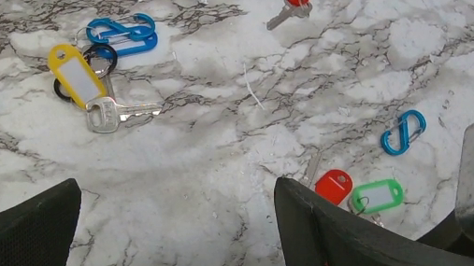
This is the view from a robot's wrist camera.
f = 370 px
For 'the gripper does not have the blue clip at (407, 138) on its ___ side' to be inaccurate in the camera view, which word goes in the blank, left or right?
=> right
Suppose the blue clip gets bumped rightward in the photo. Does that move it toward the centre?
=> no
